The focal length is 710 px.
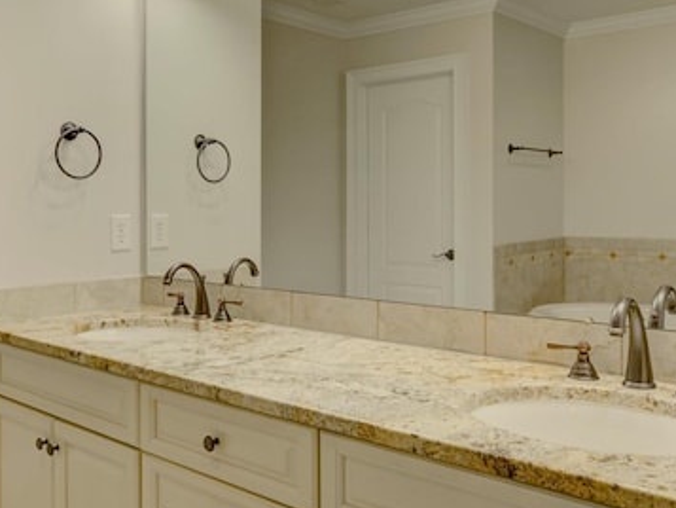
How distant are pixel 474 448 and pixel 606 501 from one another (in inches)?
7.8

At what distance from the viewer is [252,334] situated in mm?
2050

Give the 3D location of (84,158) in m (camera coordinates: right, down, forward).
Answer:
(-0.86, -0.33, 2.38)

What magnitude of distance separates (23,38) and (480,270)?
158 cm

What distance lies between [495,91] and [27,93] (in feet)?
4.77

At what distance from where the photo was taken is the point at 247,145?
2369 mm

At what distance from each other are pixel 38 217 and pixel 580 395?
5.64 ft

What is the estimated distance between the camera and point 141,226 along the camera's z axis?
2555 millimetres

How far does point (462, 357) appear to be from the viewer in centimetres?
174

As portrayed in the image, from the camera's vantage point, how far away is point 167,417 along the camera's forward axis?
1.58m

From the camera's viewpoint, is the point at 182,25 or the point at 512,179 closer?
the point at 512,179

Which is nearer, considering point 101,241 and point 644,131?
point 644,131

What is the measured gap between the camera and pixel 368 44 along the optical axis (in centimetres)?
204

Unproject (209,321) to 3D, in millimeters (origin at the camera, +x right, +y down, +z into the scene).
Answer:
(-417, 214, 2295)

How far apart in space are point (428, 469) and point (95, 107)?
1.80 metres

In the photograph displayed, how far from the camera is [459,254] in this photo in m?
1.86

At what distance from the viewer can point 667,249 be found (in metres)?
1.53

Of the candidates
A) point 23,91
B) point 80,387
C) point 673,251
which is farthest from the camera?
point 23,91

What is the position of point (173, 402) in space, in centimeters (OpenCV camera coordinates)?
(-36, 32, 157)

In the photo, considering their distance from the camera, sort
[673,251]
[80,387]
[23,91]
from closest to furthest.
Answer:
1. [673,251]
2. [80,387]
3. [23,91]

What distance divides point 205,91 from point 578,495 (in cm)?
190

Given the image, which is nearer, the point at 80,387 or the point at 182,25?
the point at 80,387

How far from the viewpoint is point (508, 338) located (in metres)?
1.72
